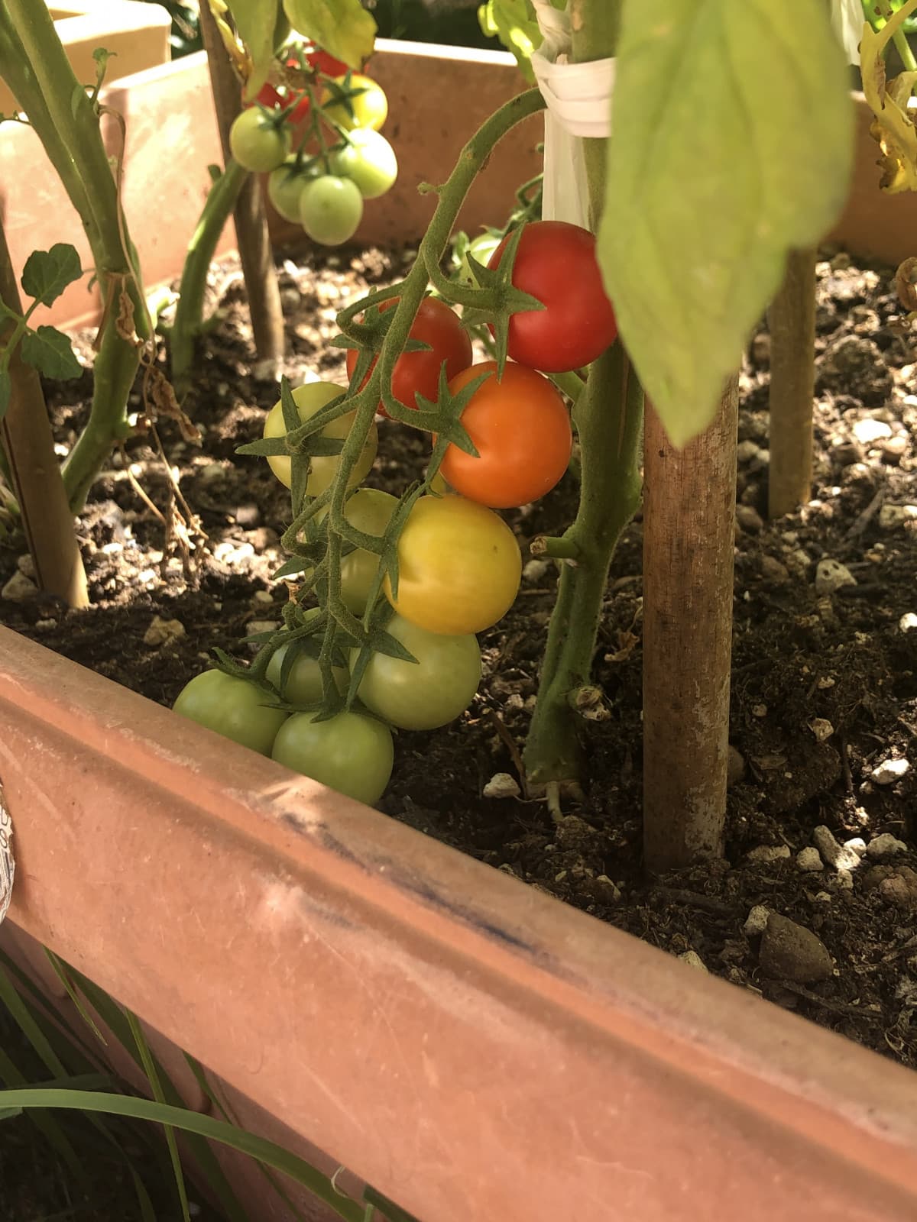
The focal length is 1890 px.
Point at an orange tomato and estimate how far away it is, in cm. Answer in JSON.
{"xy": [510, 438], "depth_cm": 38.7}
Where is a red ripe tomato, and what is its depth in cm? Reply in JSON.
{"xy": [562, 296], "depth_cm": 38.0}
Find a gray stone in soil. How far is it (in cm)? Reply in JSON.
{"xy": [792, 952], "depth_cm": 42.8}
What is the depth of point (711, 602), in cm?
41.6
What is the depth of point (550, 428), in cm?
39.1
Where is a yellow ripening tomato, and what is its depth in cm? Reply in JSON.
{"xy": [455, 566], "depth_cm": 39.2}
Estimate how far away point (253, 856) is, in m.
0.360
